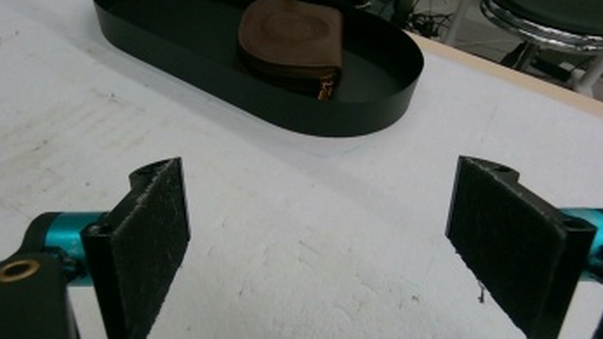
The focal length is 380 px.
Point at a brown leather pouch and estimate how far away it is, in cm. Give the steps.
Location: (289, 32)
Endpoints: (239, 35), (341, 56)
Apparent size = √((341 - 239)² + (56 - 35)²) = 104 px
True size ≈ 8.0 cm
Depth = focal length × true size / apparent size = 380 × 8.0 / 104 = 29.2 cm
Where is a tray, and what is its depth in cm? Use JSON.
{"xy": [174, 28], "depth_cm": 34.2}
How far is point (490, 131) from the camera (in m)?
0.288
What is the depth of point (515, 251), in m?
0.085
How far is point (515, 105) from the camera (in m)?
0.317
